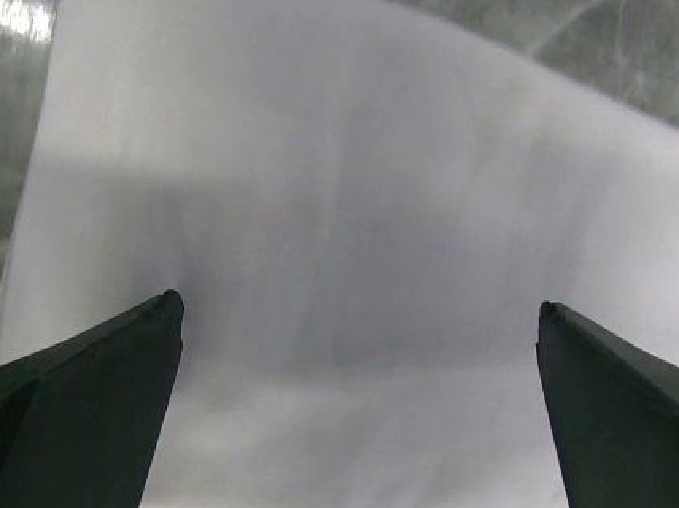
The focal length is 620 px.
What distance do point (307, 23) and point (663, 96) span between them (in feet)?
0.32

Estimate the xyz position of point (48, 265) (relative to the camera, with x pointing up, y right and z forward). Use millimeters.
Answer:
(-3, -70, 155)

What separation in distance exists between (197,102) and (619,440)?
0.375 ft

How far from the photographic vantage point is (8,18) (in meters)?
0.14

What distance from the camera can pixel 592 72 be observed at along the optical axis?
0.16 metres

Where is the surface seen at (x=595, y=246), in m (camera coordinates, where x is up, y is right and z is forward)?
(0.002, 0.074, 0.174)

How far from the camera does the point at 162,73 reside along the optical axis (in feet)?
0.48

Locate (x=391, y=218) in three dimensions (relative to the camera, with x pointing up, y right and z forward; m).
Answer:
(0.009, 0.014, 0.163)

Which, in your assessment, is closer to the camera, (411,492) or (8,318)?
(8,318)

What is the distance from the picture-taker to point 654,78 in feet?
0.53

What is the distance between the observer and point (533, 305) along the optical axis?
0.18m

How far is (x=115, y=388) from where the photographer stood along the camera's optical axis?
0.386 ft

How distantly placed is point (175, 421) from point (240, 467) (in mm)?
23

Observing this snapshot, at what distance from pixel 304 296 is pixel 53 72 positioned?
0.08 metres

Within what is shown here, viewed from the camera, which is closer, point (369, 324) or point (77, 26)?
point (77, 26)

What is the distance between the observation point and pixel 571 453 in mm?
121

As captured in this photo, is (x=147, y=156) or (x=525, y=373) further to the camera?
(x=525, y=373)

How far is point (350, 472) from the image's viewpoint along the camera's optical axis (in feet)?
0.61

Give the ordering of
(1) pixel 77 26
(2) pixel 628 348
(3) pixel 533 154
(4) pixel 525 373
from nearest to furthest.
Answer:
1. (2) pixel 628 348
2. (1) pixel 77 26
3. (3) pixel 533 154
4. (4) pixel 525 373

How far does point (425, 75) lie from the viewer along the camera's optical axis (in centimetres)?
15.3

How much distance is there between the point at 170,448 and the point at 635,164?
151 mm

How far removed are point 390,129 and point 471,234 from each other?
0.121ft

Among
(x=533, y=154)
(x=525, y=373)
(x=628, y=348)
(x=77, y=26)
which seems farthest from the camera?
(x=525, y=373)
